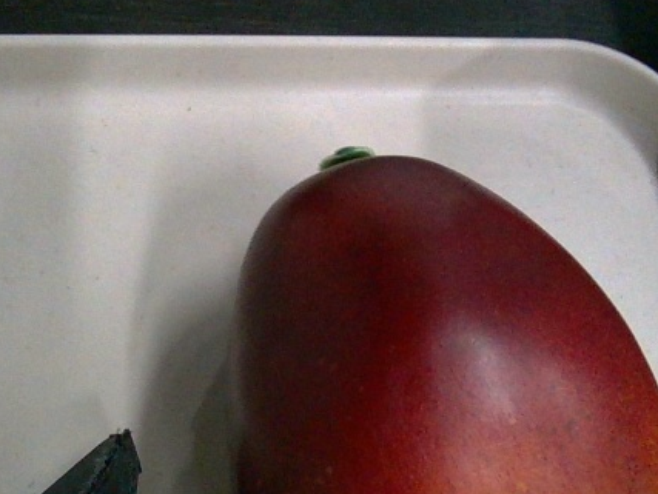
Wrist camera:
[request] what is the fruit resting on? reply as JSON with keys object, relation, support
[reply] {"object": "mango", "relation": "on", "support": "tray"}
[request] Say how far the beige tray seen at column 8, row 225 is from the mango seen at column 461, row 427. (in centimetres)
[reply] 10.5 centimetres.
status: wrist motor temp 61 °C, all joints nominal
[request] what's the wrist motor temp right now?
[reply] 61 °C
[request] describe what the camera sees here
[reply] A close-up of a dark red mango with a small green stem end, lying on an off-white tray, with a dark gripper tip at the lower left.
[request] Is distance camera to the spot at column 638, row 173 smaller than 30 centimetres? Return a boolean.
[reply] True
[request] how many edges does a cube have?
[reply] A cube has 12 edges.
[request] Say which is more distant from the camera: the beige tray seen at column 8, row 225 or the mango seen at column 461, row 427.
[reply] The beige tray.
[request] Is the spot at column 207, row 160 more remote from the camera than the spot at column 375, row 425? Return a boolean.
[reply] True
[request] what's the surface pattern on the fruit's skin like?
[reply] The skin is smooth with fine pale speckles and a shiny highlight.
